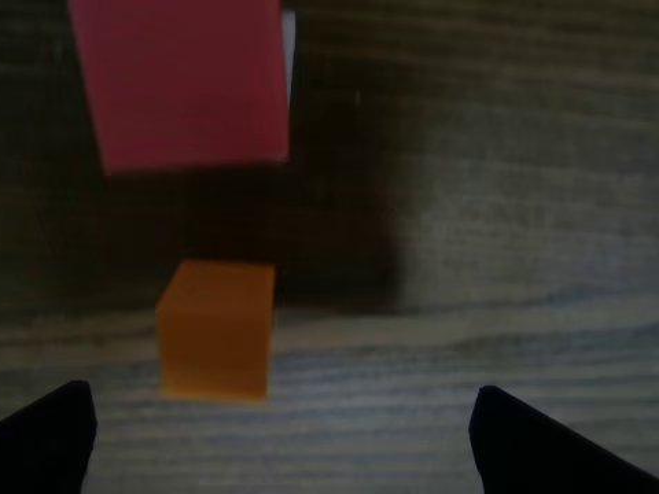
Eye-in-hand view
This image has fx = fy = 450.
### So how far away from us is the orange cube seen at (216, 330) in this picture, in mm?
98 millimetres.

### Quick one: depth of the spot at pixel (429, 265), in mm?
126 millimetres.

